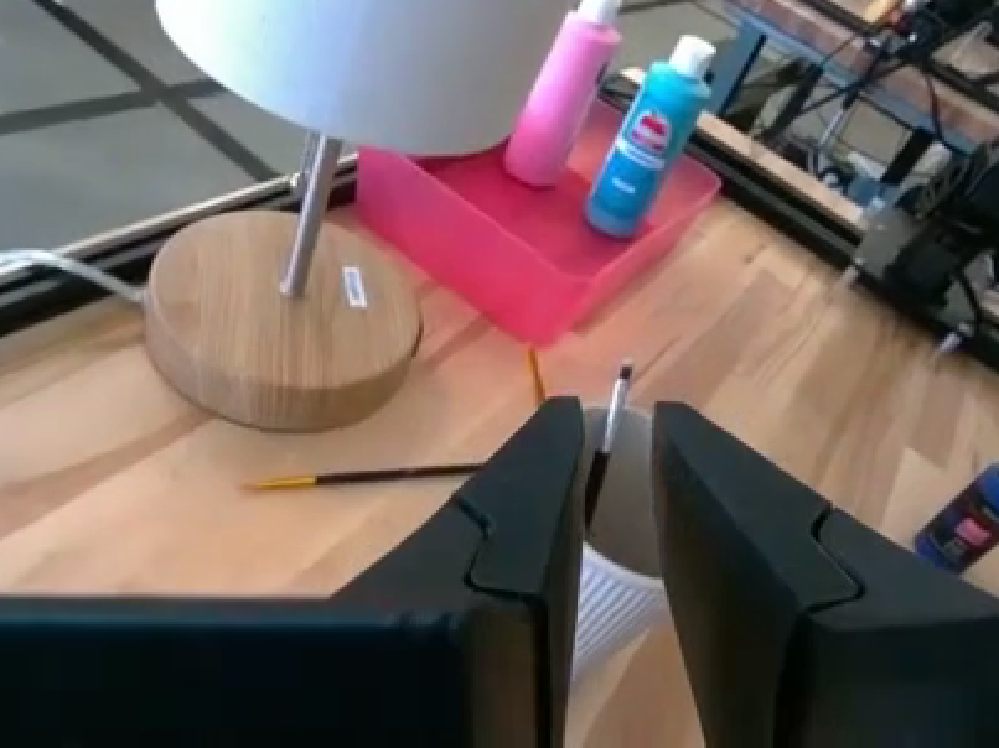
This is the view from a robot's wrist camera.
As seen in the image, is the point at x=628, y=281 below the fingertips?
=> No
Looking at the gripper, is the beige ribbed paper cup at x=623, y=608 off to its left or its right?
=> Right
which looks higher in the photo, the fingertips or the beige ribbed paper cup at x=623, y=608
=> The fingertips
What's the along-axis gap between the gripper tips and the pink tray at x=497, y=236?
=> 0.38 m
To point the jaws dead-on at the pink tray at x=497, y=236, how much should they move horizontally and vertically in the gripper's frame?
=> Left 0.04 m, down 0.07 m
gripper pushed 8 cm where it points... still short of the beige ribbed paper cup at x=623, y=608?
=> Yes
